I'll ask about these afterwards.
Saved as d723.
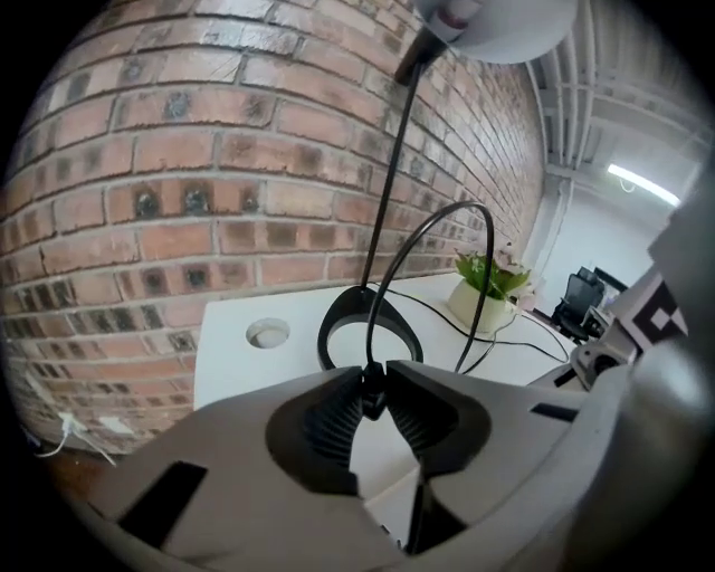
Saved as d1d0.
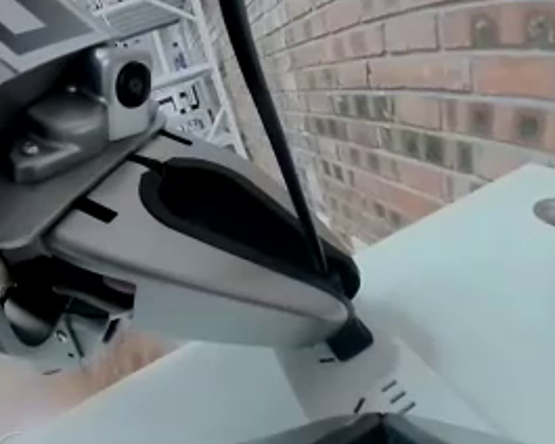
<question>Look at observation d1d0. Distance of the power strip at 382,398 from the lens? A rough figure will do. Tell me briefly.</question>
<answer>Looks like 109 mm.</answer>
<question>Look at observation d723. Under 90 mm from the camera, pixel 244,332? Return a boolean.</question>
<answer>false</answer>
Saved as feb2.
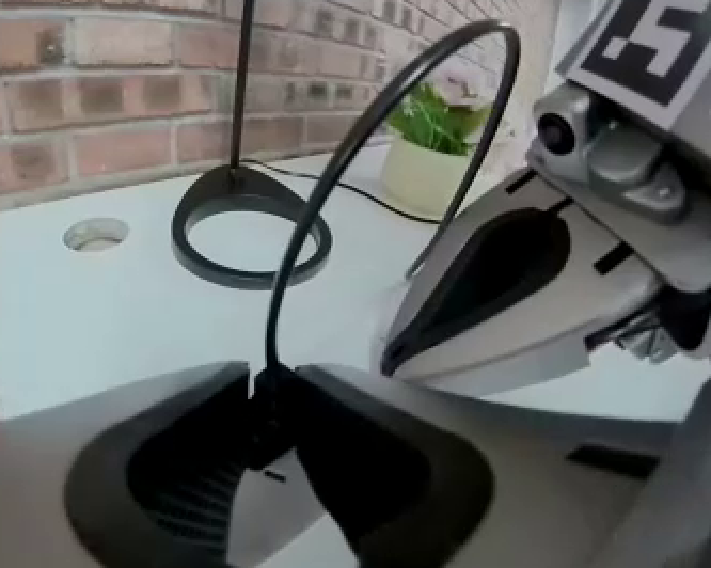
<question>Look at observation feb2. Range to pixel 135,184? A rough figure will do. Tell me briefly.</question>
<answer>I'd estimate 299 mm.</answer>
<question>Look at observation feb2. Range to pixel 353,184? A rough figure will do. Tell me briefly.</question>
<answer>Approximately 443 mm.</answer>
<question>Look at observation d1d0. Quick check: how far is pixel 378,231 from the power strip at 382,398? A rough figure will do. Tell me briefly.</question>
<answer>It comes to 674 mm.</answer>
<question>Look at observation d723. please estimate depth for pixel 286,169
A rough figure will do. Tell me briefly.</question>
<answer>200 mm.</answer>
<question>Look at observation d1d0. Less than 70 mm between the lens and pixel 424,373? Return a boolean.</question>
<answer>false</answer>
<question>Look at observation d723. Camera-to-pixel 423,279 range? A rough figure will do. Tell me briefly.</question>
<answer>Maybe 512 mm.</answer>
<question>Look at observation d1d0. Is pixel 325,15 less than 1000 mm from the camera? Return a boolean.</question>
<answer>true</answer>
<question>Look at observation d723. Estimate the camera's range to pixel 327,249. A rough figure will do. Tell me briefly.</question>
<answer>Estimated at 303 mm.</answer>
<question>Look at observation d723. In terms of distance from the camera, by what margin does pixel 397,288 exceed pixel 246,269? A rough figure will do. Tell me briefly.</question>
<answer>I'd say 179 mm.</answer>
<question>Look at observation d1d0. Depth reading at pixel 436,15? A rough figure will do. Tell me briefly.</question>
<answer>Looks like 353 mm.</answer>
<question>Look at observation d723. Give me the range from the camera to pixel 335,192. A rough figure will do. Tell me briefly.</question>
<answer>Somewhere near 260 mm.</answer>
